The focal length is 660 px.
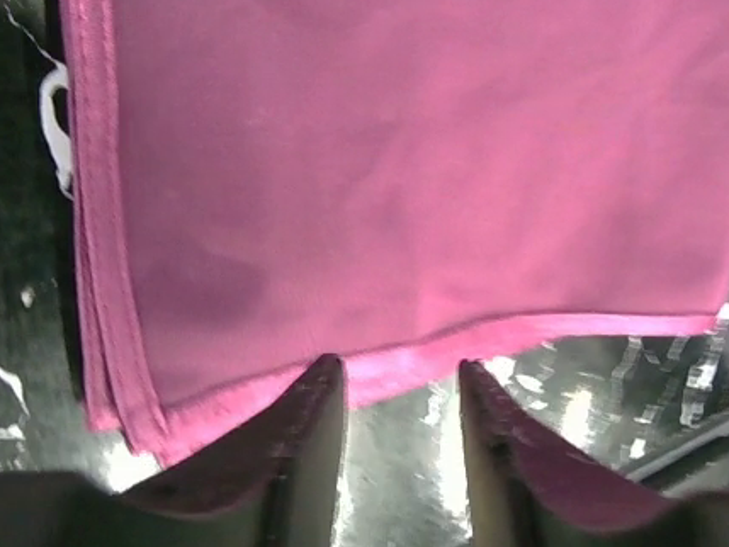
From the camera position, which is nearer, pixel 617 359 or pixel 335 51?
pixel 335 51

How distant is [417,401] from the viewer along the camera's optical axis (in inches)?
8.77

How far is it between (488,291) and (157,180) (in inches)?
4.42

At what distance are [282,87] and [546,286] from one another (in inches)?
4.81

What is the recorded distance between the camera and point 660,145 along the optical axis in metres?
0.230

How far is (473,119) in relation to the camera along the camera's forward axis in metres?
0.183

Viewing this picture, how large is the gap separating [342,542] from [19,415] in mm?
125

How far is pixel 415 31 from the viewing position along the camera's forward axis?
0.162 metres

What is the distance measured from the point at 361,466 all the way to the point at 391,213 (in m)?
0.091

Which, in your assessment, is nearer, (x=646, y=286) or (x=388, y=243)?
(x=388, y=243)

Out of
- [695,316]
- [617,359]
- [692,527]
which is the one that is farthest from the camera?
[617,359]

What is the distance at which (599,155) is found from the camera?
21.7 cm

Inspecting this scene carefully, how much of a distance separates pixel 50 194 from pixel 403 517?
0.173 meters

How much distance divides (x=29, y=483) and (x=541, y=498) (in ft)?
0.172

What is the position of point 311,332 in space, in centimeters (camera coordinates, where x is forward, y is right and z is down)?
(18.4, -1.4, 1.6)

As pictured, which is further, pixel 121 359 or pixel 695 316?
pixel 695 316

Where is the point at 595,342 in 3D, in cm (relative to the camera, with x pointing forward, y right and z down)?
(26.9, 9.6, 2.9)

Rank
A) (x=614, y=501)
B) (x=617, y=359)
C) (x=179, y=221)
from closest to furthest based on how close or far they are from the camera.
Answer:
(x=614, y=501)
(x=179, y=221)
(x=617, y=359)

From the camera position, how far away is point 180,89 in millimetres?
139

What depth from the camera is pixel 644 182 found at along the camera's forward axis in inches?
9.20

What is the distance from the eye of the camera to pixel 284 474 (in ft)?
0.266

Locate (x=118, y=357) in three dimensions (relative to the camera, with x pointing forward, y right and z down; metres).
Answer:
(0.156, -0.056, 0.019)

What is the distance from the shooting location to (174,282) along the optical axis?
156mm
